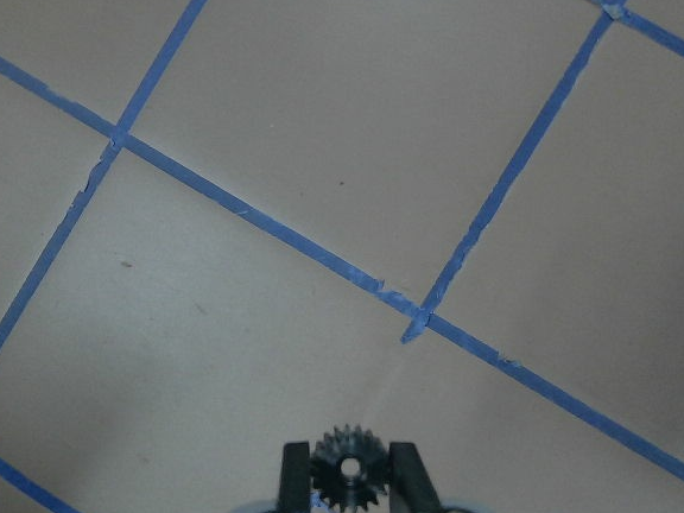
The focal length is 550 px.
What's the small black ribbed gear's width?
0.8 inches
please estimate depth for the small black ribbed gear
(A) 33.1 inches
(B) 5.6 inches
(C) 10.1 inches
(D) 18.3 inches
B
